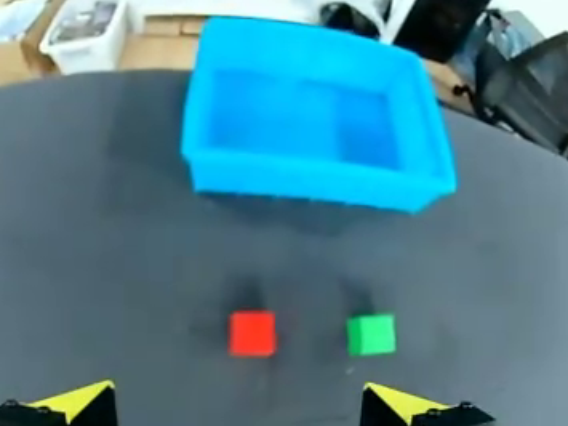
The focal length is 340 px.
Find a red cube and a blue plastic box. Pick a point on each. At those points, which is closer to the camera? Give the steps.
Red cube: pixel (253, 340), depth ~ 24.2 cm
Blue plastic box: pixel (300, 111), depth ~ 32.3 cm
Depths: 24.2 < 32.3
Answer: red cube
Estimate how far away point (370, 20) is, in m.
1.012
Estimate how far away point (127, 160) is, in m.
0.299
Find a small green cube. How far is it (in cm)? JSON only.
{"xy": [372, 332], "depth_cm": 25.1}
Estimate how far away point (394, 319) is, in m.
0.284
